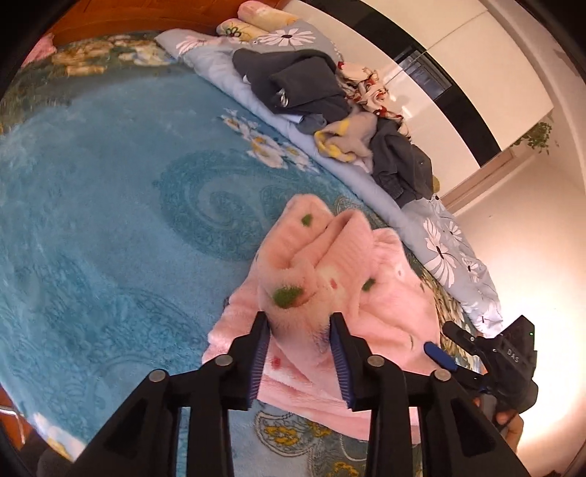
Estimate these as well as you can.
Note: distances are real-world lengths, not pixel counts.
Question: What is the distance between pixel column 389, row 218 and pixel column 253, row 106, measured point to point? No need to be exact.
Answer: 16 inches

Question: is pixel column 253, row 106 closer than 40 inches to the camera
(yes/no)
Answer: yes

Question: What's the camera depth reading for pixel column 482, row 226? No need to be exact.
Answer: 93 inches

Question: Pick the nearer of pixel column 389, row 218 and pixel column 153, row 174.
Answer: pixel column 153, row 174

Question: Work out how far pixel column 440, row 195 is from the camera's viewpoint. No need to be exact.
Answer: 66 inches

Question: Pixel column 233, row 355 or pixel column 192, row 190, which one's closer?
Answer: pixel column 233, row 355

